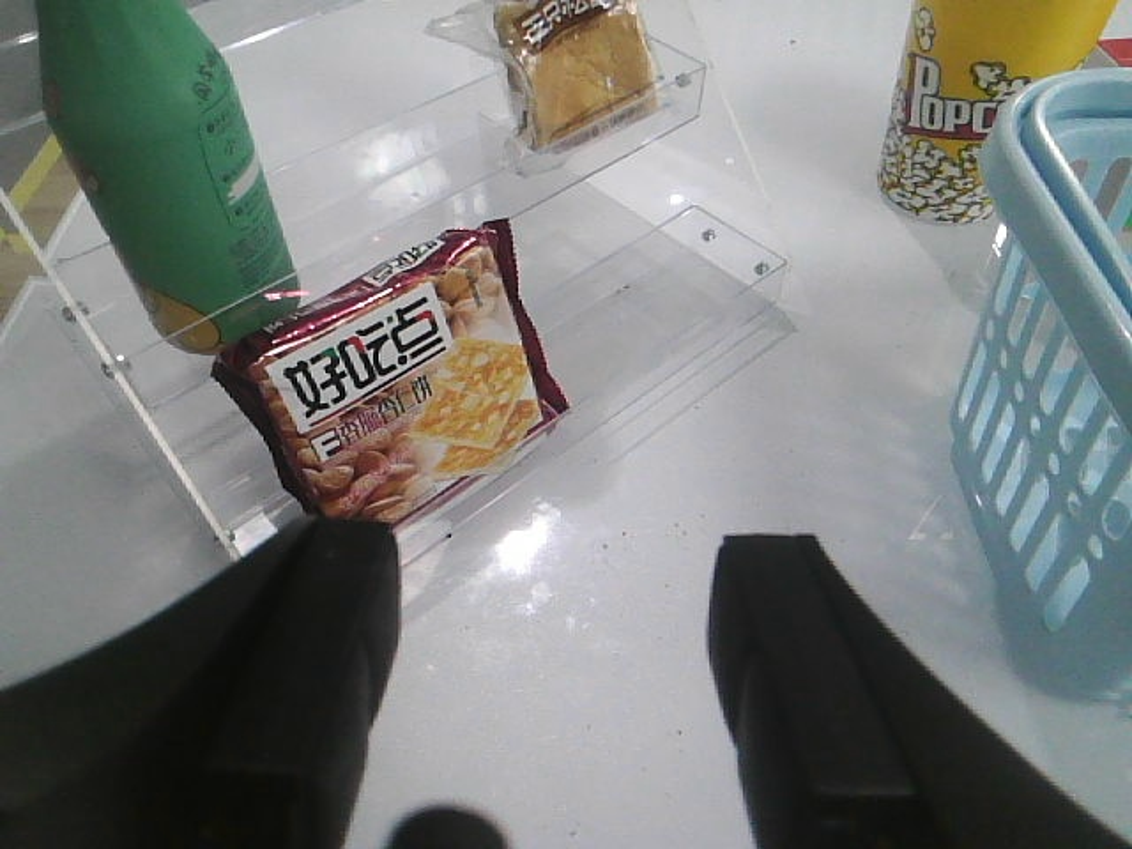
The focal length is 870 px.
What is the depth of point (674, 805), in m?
0.351
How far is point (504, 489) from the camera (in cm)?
45.4
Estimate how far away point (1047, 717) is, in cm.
37.1
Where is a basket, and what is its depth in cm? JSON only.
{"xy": [1044, 405], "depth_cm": 34.9}
